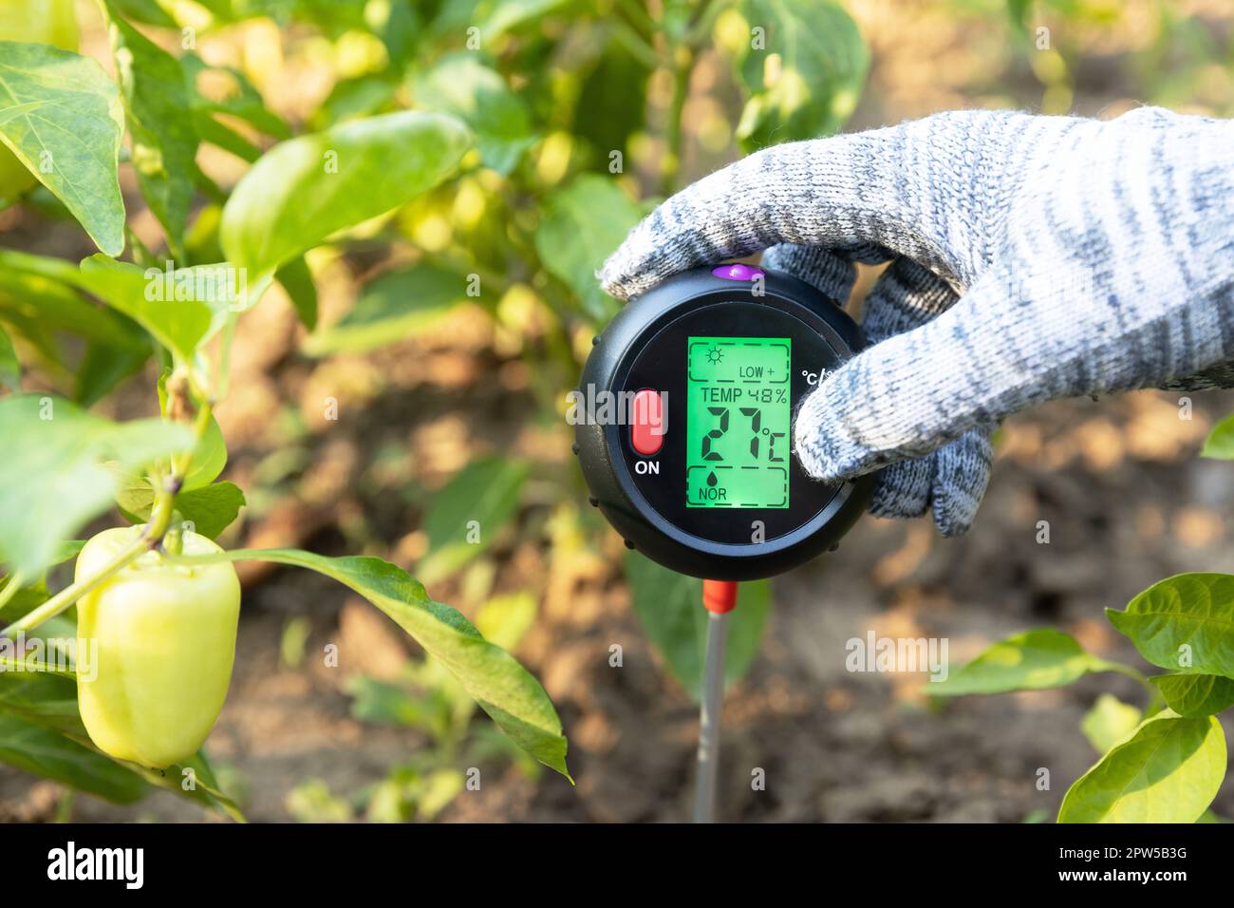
To pick up the black round device, how wide is it across? Answer: 66 millimetres
Is the green lcd screen at [737, 422]'s width bigger than 50 millimetres? Answer: no
Work out how far the black round device is from the camera's viewpoint. Answer: 362 millimetres
Can u tell how long the green lcd screen at [737, 422] is Answer: 37 millimetres
